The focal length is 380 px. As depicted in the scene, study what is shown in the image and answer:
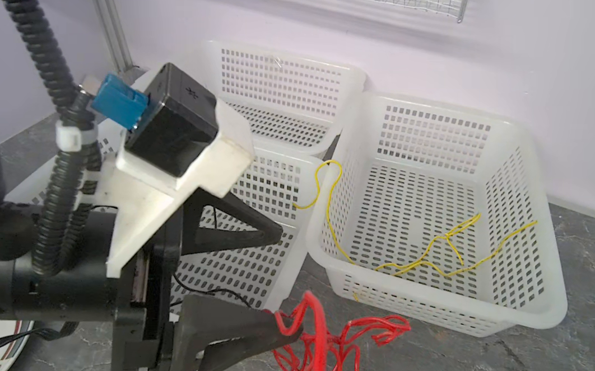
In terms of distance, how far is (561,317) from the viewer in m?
0.339

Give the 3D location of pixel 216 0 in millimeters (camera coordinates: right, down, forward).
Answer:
(-154, -329, 756)

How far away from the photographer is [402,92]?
0.673 metres

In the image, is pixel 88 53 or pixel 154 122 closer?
pixel 154 122

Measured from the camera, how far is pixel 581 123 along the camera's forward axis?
56.3 cm

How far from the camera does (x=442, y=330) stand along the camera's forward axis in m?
0.439

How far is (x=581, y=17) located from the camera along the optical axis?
19.68 inches

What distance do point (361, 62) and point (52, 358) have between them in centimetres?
60.7

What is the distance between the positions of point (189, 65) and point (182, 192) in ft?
2.086

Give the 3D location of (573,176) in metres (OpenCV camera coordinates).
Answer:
(0.451, -0.012, 0.606)

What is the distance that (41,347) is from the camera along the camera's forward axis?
425mm

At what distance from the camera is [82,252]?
19.0 centimetres

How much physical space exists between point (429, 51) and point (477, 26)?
0.075 m

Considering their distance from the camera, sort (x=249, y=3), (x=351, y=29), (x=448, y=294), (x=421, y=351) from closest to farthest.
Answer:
1. (x=448, y=294)
2. (x=421, y=351)
3. (x=351, y=29)
4. (x=249, y=3)

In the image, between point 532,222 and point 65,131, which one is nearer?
point 65,131

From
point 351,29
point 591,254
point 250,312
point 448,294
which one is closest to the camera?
point 250,312

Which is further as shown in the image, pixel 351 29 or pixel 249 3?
pixel 249 3

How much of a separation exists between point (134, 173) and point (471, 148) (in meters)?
0.569

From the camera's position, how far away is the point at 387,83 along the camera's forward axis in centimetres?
67.8

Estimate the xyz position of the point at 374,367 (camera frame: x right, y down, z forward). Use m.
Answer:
(0.087, 0.192, 0.408)

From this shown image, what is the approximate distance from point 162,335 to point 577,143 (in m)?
0.649

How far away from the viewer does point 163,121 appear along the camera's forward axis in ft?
0.483

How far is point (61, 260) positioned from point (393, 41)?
0.587m
